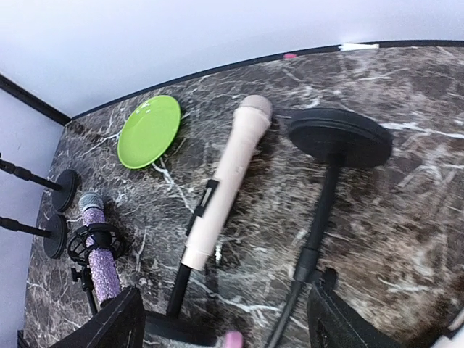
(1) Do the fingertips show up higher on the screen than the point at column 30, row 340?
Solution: Yes.
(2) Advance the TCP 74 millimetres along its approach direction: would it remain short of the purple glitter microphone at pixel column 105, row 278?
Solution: Yes
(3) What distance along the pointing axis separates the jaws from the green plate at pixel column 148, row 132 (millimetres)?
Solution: Something like 370 millimetres.
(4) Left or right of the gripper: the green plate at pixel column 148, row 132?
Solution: Pretty sure it's left.
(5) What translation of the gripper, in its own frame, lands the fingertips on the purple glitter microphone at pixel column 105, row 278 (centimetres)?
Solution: It's 16.1 centimetres to the left, 16.1 centimetres down and 13.5 centimetres forward.
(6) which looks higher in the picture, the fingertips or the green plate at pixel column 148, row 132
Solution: The green plate at pixel column 148, row 132 is higher in the picture.
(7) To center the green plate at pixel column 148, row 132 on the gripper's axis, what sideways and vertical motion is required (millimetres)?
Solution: The alignment correction needed for the green plate at pixel column 148, row 132 in the gripper frame is 144 millimetres to the left and 32 millimetres down.
